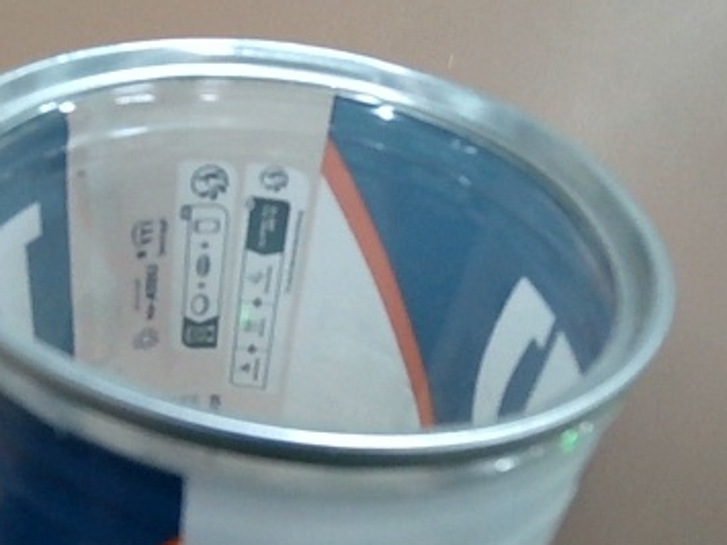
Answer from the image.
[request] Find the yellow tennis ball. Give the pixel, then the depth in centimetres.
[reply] Not in this picture.
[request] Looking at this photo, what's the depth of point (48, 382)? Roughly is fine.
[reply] 7 cm.
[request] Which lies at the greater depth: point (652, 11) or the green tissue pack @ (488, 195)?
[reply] Not in frame.
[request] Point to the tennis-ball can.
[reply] (275, 435)
